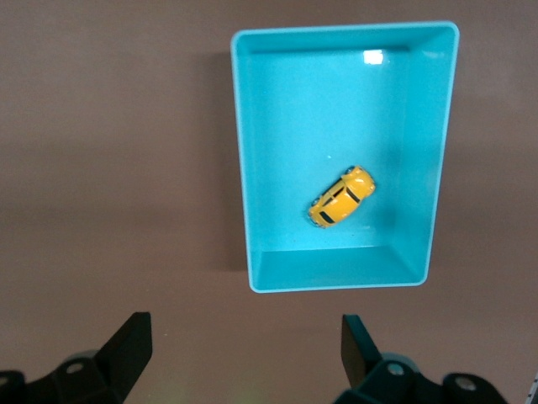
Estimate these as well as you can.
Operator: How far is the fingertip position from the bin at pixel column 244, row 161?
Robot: Around 9.7 in to the bin at pixel column 244, row 161.
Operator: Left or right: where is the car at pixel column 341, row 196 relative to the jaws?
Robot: Looks like right.
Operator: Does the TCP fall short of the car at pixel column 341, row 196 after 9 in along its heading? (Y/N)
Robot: Y.
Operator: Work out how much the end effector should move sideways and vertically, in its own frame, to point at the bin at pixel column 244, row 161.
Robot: It's 0.7 in left and 3.3 in up in the gripper's frame.
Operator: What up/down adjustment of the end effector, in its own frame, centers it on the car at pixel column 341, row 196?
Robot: The TCP, moving up or down in gripper coordinates to center on the car at pixel column 341, row 196, needs to go 1.3 in up.
